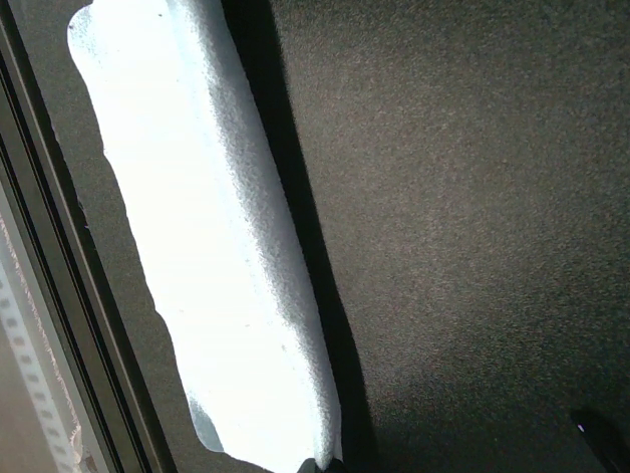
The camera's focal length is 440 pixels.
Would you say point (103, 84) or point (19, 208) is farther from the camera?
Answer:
Point (19, 208)
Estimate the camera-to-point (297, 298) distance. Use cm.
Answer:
9.7 cm
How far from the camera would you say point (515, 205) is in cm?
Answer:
6.9 cm
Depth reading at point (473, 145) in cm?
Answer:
7.1 cm
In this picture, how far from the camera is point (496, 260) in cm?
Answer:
7.3 cm
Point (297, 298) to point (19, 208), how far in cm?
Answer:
16.8 cm
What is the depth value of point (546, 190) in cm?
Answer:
6.6 cm
